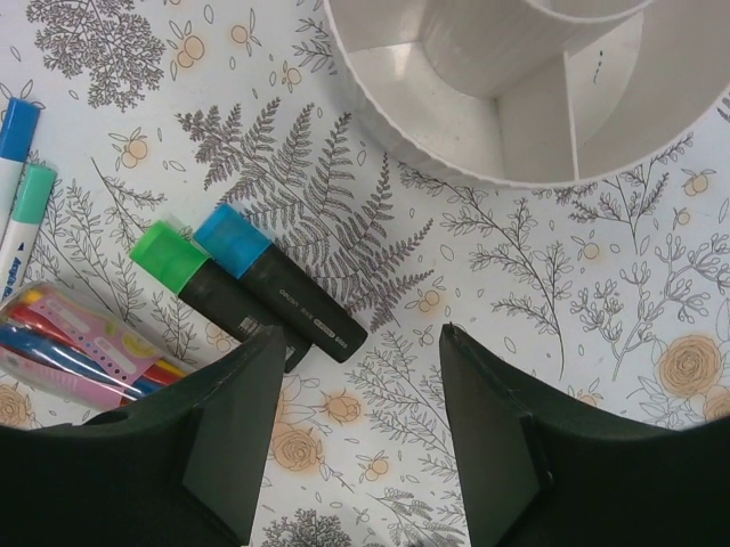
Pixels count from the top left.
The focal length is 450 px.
(1) How far sideways must you move the gripper to be aligned with the blue cap located at x=229, y=238 (centimeters)?
Solution: 6.9 to the left
(2) How much reach is still needed along the approach axis to get level with the blue cap located at x=229, y=238 (centimeters)?
Solution: 8.2
